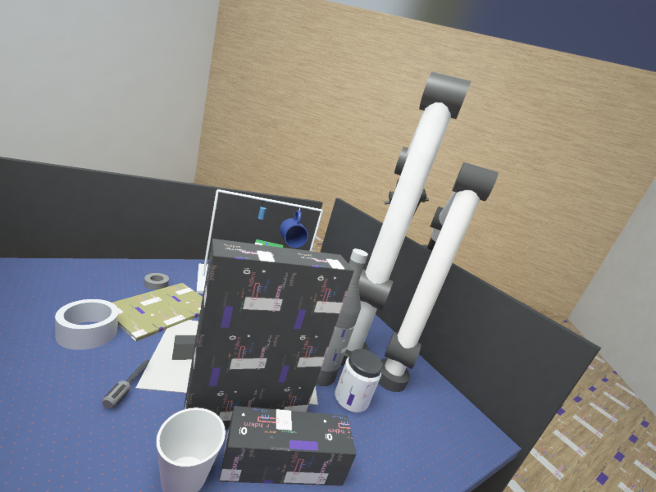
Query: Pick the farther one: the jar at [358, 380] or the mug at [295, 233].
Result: The mug.
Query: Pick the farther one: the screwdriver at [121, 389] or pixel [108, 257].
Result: Pixel [108, 257].
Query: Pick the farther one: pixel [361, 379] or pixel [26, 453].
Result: Pixel [361, 379].
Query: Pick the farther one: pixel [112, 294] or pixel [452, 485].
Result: Pixel [112, 294].
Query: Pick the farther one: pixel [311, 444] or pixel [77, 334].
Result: Pixel [77, 334].
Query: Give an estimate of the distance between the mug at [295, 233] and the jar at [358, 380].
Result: 526 millimetres.
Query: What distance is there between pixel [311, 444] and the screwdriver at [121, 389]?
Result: 321 millimetres.
